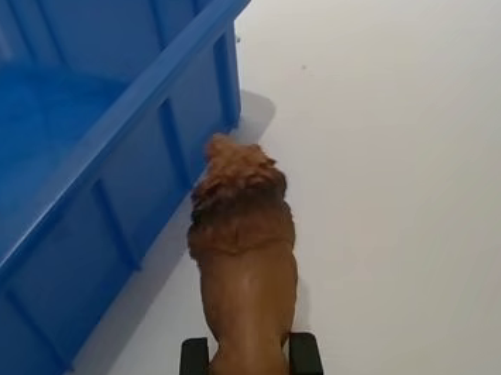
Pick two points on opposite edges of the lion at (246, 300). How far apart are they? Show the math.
Physical span ≈ 2.8 cm
Edge pixels: (203, 303), (297, 297)
Span in pixels = √((297 - 203)² + (303 - 297)²) = 94 px
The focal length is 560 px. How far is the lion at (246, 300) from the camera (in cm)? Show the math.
Depth = focal length · physical span / span in pixels = 560 · 2.8 / 94 = 16.7 cm
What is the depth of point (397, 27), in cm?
32.8
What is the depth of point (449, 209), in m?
0.24
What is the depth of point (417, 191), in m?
0.24
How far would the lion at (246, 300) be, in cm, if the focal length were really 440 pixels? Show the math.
Depth = focal length · physical span / span in pixels = 440 · 2.8 / 94 = 13.1 cm
